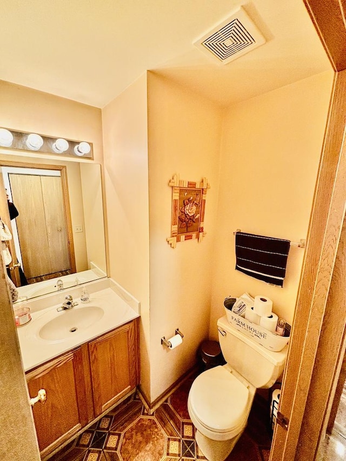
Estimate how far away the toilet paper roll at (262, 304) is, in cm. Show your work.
Opposite edges: (262, 296), (262, 316)
Physical size ≈ 14.5 cm
Apparent size = 316 - 296 = 20 px
Focal length ≈ 190 px
Depth = focal length · physical size / apparent size = 190 · 14.5 / 20 = 137.8 cm
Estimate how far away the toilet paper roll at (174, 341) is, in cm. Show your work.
Opposite edges: (168, 347), (182, 339)
Physical size ≈ 13.6 cm
Apparent size = √((182 - 168)² + (347 - 339)²) = 16 px
Depth = focal length · physical size / apparent size = 190 · 13.6 / 16 = 161.5 cm
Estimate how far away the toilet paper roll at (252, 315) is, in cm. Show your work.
Opposite edges: (252, 306), (252, 323)
Physical size ≈ 12.2 cm
Apparent size = 323 - 306 = 17 px
Depth = focal length · physical size / apparent size = 190 · 12.2 / 17 = 136.4 cm
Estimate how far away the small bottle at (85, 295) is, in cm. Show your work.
Opposite edges: (84, 287), (84, 302)
Physical size ≈ 14.1 cm
Apparent size = 302 - 287 = 15 px
Depth = focal length · physical size / apparent size = 190 · 14.1 / 15 = 178.6 cm
